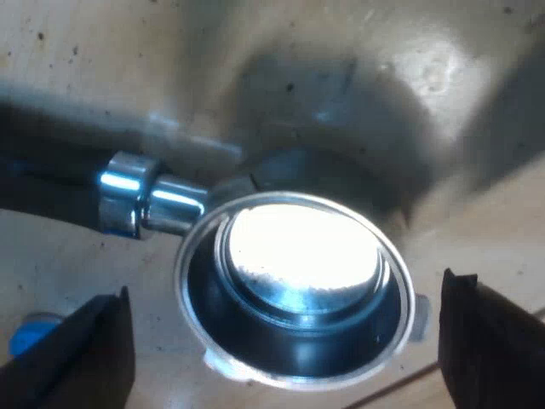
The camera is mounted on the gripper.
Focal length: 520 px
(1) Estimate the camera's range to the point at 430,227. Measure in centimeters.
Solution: 14.9
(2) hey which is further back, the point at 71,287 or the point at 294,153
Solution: point at 71,287
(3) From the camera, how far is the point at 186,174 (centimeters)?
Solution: 16.4
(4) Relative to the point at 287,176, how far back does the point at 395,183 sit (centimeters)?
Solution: 2.4
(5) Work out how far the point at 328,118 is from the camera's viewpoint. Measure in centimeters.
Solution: 13.6
